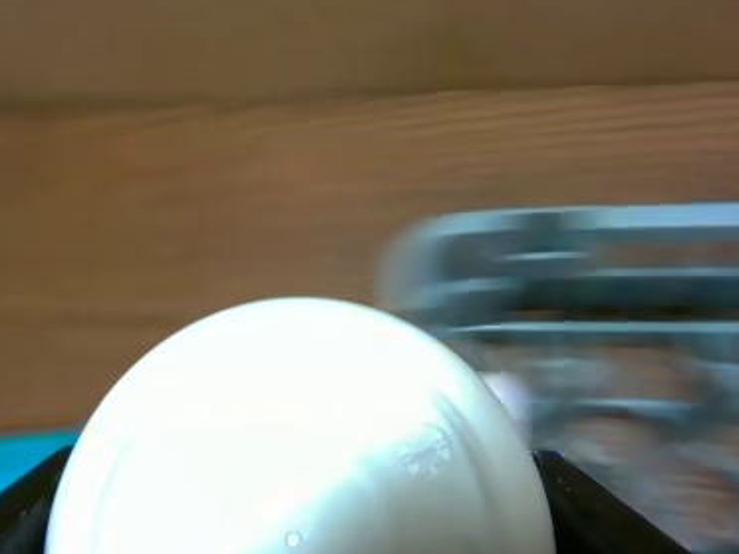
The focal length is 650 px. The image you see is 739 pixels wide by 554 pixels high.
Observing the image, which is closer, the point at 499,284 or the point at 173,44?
the point at 499,284

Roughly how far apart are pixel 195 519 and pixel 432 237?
197 millimetres

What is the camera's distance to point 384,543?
67mm

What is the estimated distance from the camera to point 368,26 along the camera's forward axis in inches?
14.29

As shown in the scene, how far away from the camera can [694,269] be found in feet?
0.881

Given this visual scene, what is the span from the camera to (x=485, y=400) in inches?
3.09

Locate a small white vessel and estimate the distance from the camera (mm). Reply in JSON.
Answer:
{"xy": [300, 461], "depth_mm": 70}

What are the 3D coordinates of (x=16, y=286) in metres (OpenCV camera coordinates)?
(-0.223, 0.007, 0.387)

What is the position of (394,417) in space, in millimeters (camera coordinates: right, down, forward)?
(3, 16, 73)

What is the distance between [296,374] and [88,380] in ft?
1.044

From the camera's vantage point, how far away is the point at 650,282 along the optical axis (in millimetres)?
284

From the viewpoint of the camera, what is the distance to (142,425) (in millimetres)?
73

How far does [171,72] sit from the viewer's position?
39.8 centimetres

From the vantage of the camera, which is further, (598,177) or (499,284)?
(598,177)

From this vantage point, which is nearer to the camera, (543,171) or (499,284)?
(499,284)

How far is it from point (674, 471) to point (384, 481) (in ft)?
0.854

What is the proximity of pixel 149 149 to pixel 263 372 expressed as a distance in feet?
1.260

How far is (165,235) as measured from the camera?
1.275 feet
